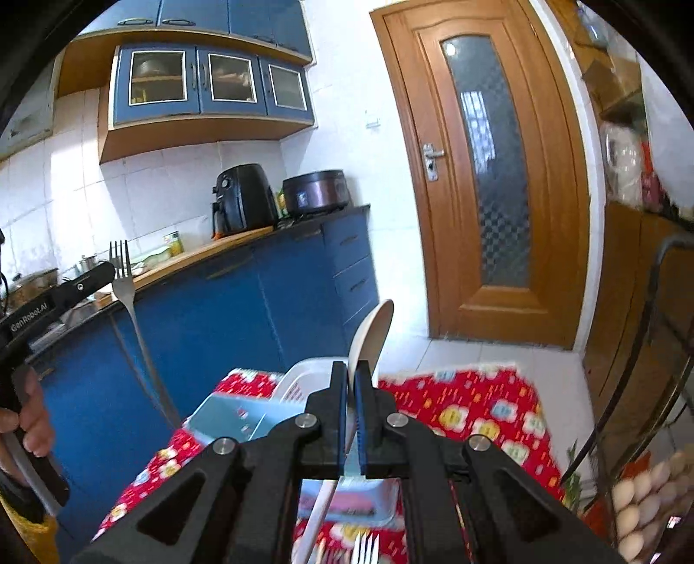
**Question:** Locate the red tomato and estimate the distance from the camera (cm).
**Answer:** Red tomato not visible

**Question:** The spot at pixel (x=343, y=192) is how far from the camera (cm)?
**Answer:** About 120.4 centimetres

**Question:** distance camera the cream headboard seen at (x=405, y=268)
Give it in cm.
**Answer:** Can't see any cream headboard

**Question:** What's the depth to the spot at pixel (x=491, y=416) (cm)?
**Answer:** About 30.0 centimetres

